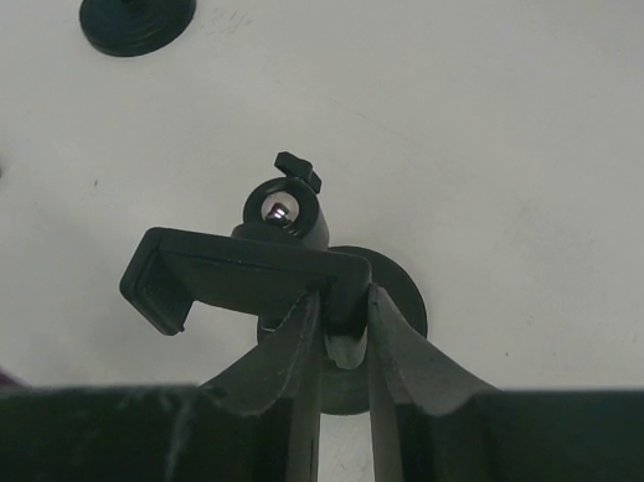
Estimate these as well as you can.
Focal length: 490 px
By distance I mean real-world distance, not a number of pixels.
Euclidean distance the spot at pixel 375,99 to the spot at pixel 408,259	14.6 cm
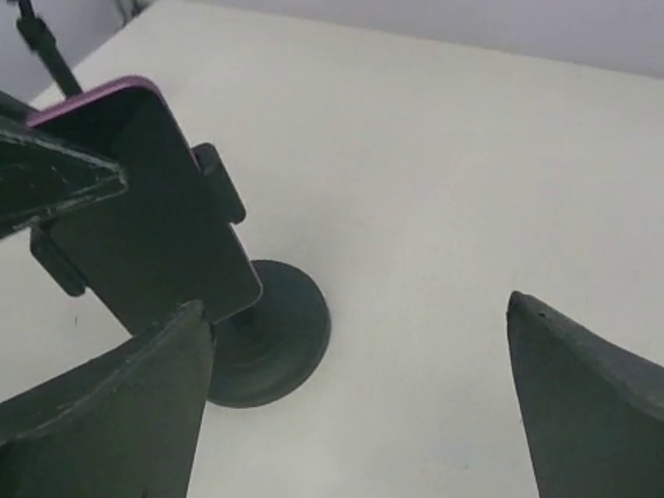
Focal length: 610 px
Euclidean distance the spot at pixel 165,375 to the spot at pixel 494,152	44.8 cm
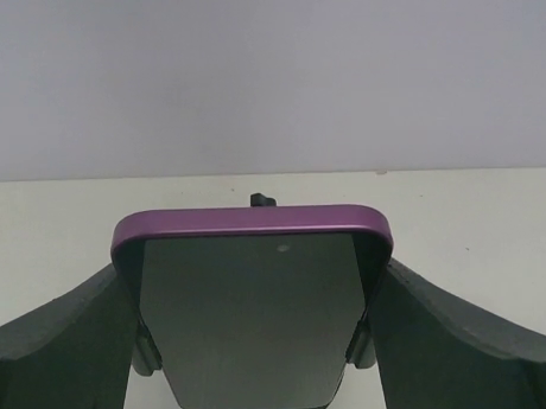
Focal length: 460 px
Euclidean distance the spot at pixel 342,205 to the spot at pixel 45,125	29.7 cm
